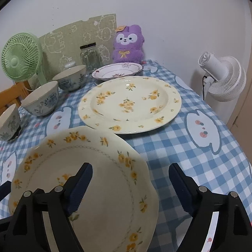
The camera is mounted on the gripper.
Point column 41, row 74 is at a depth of 41 cm.
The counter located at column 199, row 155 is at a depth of 15 cm.
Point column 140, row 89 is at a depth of 28 cm.
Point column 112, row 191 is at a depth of 12 cm.
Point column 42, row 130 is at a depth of 24 cm.
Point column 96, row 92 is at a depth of 26 cm.
